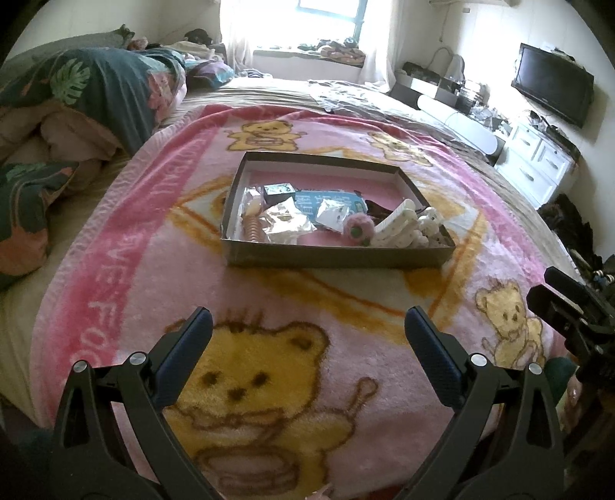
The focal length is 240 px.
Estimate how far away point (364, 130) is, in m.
0.673
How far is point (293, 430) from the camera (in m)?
0.146
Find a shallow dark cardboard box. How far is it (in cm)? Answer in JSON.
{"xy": [246, 254], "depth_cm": 24.7}
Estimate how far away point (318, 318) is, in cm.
22.5
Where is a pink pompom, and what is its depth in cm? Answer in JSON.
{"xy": [357, 224], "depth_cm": 29.3}
